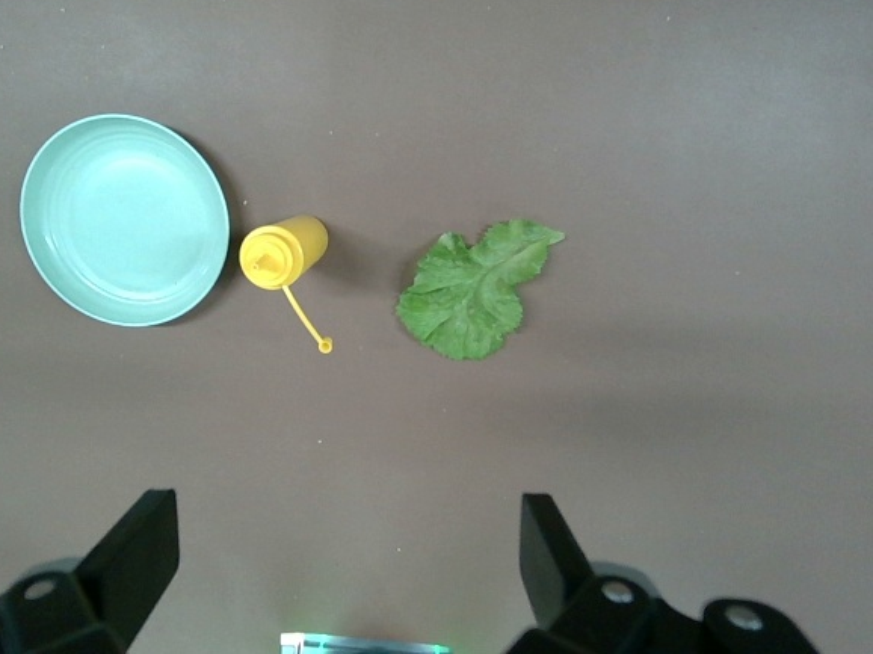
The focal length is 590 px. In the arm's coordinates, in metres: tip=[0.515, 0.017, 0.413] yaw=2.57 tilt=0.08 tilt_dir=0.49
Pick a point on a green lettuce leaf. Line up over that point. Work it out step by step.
Green lettuce leaf: at (461, 307)
Going straight down, the gripper lands at: (395, 275)
Gap right in the image ≈ 0.064 m
Gap up in the image ≈ -0.030 m
Image right, in the arm's axes = (cos(yaw), sin(yaw)) = (cos(2.57), sin(2.57)) = (-0.841, 0.541)
Image up, in the arm's axes = (-sin(yaw), cos(yaw)) = (-0.541, -0.841)
Move = gap right × image right + gap up × image up = 0.064 × (-0.841, 0.541) + (-0.030) × (-0.541, -0.841) = (-0.038, 0.060) m
Goal = tip + move = (0.515, 0.017) + (-0.038, 0.060) = (0.477, 0.077) m
Length of the move = √((-0.038)² + 0.060²) = 0.071 m
Already lined up (within 0.02 m)? 0.071 ≥ 0.02, so no
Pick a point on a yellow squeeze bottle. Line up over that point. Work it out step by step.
Yellow squeeze bottle: at (277, 252)
Going straight down, the gripper lands at: (395, 275)
Gap right in the image ≈ -0.079 m
Gap up in the image ≈ 0.041 m
Image right, in the arm's axes = (cos(yaw), sin(yaw)) = (cos(2.57), sin(2.57)) = (-0.841, 0.541)
Image up, in the arm's axes = (-sin(yaw), cos(yaw)) = (-0.541, -0.841)
Move = gap right × image right + gap up × image up = -0.079 × (-0.841, 0.541) + 0.041 × (-0.541, -0.841) = (0.044, -0.077) m
Goal = tip + move = (0.515, 0.017) + (0.044, -0.077) = (0.559, -0.060) m
Length of the move = √(0.044² + (-0.077)²) = 0.089 m
Already lined up (within 0.02 m)? 0.089 ≥ 0.02, so no
